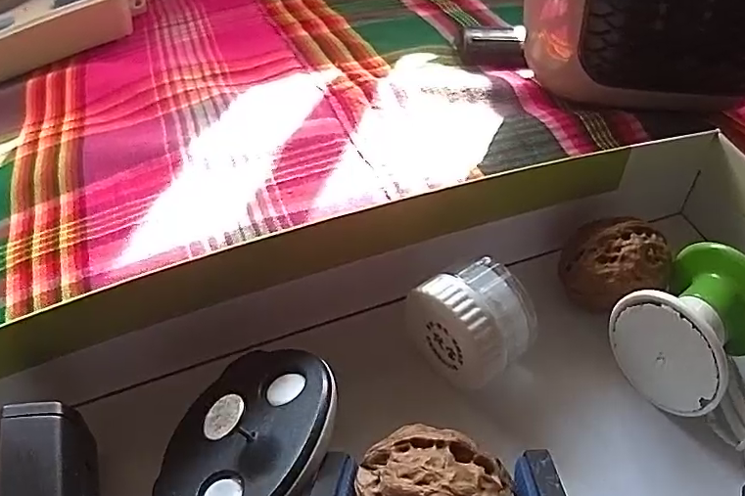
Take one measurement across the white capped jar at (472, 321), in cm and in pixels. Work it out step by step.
Real size ≈ 2.5 cm
Edges: (444, 273), (502, 373)
Size in the image = √((502 - 444)² + (373 - 273)²) = 116 px
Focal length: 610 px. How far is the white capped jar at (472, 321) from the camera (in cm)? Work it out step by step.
Depth = focal length · real size / size in the image = 610 · 2.5 / 116 = 13.1 cm
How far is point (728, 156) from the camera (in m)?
0.162
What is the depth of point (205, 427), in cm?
11.9
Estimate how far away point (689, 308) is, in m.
0.122
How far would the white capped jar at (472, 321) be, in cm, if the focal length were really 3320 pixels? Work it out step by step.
Depth = focal length · real size / size in the image = 3320 · 2.5 / 116 = 71.6 cm
